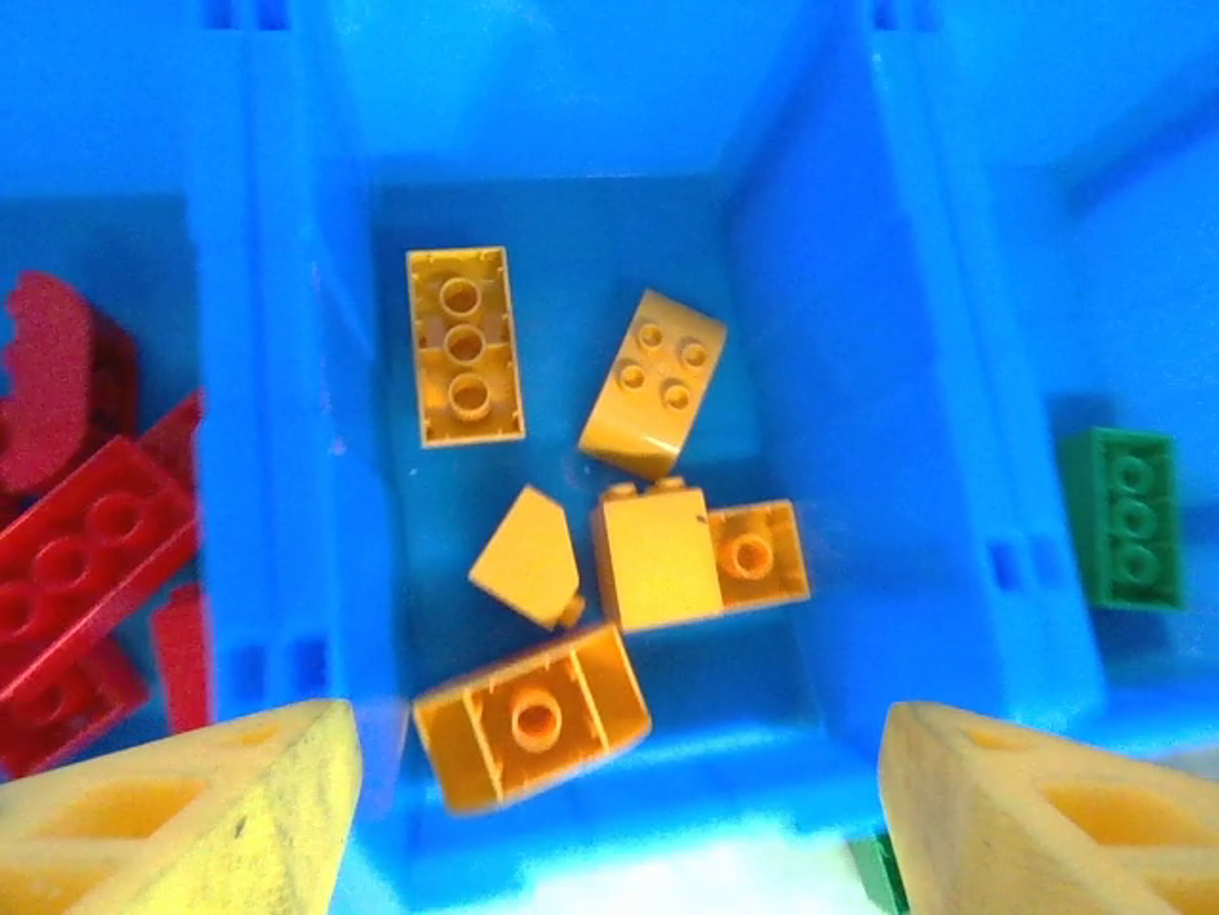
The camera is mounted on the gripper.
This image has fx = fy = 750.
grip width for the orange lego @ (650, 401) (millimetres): 31
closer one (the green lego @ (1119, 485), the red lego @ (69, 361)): red lego
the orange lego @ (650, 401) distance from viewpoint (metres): 0.250
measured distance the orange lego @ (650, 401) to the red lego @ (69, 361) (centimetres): 17.2
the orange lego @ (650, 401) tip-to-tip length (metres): 0.060
